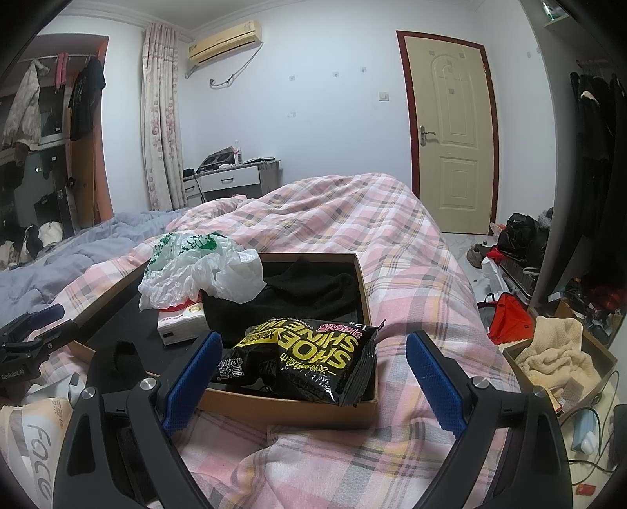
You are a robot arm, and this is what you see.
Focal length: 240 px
> Which is more close to camera, pixel <160, 191> or pixel <463, 230>?
pixel <160, 191>
> Which is the more faraway one, pixel <312, 161> or pixel <209, 414>?
pixel <312, 161>
> How much more remote from the camera is pixel <437, 135> than pixel <271, 455> (cm)?
156 cm
> Please determine how far apart pixel <209, 414> and pixel <160, 191> are. Answer in cm.
200 cm
> depth of pixel <414, 398>
Answer in cm.
13 cm
> distance pixel <463, 230> and pixel <312, 161>
Answer in cm.
159 cm
> What's the as-the-crow-flies distance from pixel <414, 398> to pixel <271, 455> (cm)?
10 cm
